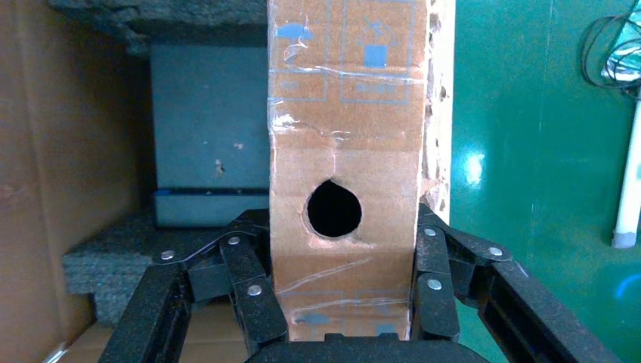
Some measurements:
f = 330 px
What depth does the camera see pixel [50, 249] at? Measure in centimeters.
The camera is separated from pixel [50, 249] by 28.2 centimeters.
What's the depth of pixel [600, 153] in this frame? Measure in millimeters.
Pixel [600, 153] lies at roughly 393 millimeters from the camera.
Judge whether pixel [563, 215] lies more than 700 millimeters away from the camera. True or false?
False
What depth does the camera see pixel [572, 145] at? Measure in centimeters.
Looking through the camera, pixel [572, 145] is about 38.9 centimeters away.
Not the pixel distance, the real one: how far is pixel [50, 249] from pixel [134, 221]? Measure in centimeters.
The segment joining pixel [50, 249] and pixel [134, 221] has a length of 9.7 centimeters.
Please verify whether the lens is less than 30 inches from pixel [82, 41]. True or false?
True
